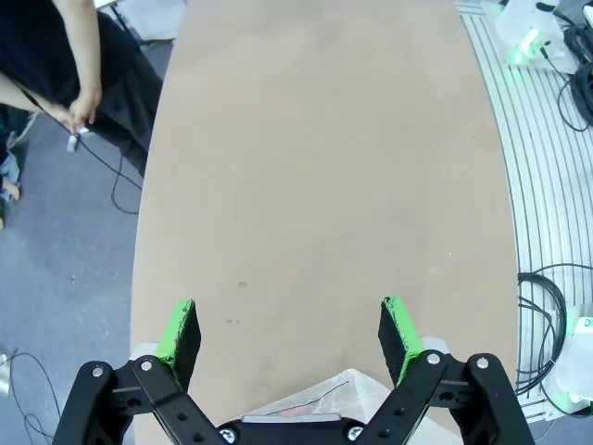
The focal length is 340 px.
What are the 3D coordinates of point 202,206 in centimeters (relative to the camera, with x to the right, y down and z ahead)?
(-14.5, -3.2, 50.7)

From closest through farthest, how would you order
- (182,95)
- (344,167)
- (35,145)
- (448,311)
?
(448,311)
(344,167)
(182,95)
(35,145)

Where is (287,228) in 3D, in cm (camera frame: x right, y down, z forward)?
(-1.2, 0.2, 48.1)

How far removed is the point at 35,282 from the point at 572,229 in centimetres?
236.3

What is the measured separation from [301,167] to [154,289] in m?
0.296

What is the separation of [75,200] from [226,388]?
5.521 feet

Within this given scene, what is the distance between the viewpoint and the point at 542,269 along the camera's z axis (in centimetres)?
53.7

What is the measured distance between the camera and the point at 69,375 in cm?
138.3

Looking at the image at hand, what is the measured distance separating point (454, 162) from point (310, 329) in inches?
12.92

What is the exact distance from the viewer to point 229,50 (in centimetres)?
57.7

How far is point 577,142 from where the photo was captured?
581 mm

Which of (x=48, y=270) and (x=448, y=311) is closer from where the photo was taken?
(x=448, y=311)

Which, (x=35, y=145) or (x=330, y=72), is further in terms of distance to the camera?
(x=35, y=145)

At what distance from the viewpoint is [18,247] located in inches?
63.40

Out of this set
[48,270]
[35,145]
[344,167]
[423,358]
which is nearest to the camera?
[423,358]

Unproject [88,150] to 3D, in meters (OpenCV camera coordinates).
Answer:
(-1.216, -0.448, 1.676)

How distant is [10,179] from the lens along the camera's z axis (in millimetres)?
1663

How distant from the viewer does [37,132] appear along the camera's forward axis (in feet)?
5.926

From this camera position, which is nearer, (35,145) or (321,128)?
(321,128)

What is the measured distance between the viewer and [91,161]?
5.431 ft

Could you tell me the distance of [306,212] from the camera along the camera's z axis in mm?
483

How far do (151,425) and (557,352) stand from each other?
749 mm

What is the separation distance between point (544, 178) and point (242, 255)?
634 millimetres
